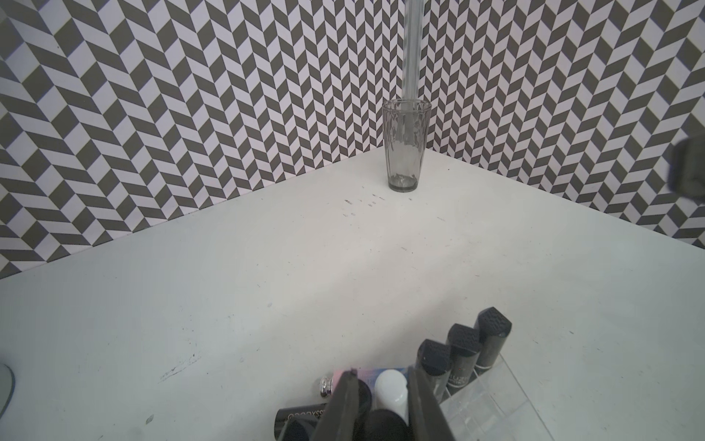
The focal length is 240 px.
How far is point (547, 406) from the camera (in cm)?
21.0
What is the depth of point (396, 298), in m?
0.294
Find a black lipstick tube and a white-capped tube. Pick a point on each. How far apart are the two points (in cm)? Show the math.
Black lipstick tube: pixel (381, 425), depth ≈ 6.4 cm
White-capped tube: pixel (391, 388), depth ≈ 7.9 cm
Offset across the image ≈ 0.4 cm
Depth offset = 7.9 − 6.4 = 1.5 cm
Total distance = √(offset across the image² + depth offset²) = √(0.4² + 1.5²) = 1.6 cm
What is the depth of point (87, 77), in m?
0.311
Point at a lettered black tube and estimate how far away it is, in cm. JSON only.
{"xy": [308, 410], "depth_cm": 19.8}
